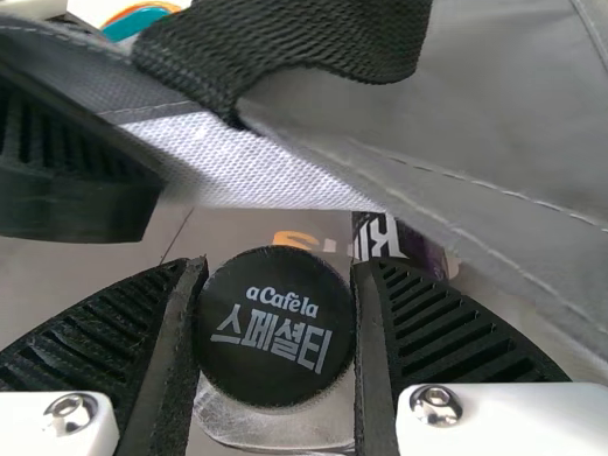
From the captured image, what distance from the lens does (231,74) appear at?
7.7cm

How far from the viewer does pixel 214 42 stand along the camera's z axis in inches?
3.22

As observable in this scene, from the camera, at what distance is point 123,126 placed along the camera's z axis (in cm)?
11.9

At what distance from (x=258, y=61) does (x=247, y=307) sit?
0.051m

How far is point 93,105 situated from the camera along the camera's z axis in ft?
0.386

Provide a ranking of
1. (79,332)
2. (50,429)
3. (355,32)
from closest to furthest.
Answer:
1. (50,429)
2. (79,332)
3. (355,32)

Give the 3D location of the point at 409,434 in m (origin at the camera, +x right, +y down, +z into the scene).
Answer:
(0.014, 0.028, 0.061)

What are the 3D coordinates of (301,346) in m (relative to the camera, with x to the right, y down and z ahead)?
(0.000, 0.026, 0.099)

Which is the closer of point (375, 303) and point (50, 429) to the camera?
point (50, 429)

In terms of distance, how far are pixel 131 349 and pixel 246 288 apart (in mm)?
28

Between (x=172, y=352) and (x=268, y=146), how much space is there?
0.190 ft

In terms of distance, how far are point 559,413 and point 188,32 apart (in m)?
0.085

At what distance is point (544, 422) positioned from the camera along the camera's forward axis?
0.200ft

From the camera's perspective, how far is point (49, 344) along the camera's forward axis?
0.083 metres

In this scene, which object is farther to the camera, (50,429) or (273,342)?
(273,342)

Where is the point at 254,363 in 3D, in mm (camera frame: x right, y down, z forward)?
(-11, 30, 100)

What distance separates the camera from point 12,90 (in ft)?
0.364

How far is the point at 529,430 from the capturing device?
0.196ft

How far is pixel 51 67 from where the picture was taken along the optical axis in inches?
4.43

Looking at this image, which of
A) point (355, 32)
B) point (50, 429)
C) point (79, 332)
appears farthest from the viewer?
point (355, 32)

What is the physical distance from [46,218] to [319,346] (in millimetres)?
70

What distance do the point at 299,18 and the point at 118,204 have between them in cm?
6.1

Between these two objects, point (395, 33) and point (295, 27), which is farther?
point (395, 33)
